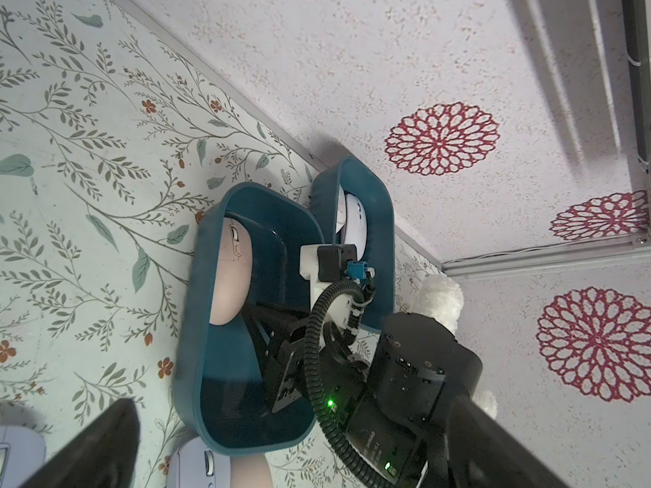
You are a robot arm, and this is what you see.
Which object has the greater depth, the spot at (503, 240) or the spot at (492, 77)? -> the spot at (503, 240)
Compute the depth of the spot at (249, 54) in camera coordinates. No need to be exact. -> 44 cm
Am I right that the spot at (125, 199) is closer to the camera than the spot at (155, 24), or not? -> yep
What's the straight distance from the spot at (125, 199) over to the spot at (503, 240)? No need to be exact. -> 80 cm
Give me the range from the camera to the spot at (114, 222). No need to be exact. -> 31 cm
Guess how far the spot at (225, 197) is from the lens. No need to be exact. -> 34 cm
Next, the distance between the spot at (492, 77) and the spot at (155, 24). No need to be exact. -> 43 cm
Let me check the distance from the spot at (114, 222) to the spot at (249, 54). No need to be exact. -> 27 cm
